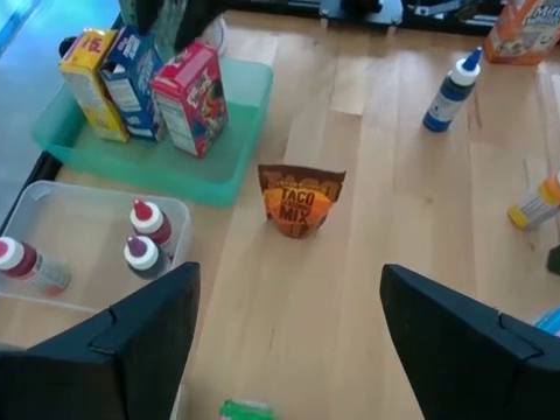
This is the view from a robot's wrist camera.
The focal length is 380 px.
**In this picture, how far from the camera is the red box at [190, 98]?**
It's about 406 millimetres away.

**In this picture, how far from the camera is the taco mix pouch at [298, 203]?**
It's about 386 millimetres away.

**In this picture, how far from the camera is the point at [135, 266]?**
It's about 326 millimetres away.

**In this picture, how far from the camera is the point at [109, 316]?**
It's about 69 millimetres away.

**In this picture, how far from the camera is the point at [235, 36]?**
It's about 599 millimetres away.

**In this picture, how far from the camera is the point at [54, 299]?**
It's about 399 millimetres away.

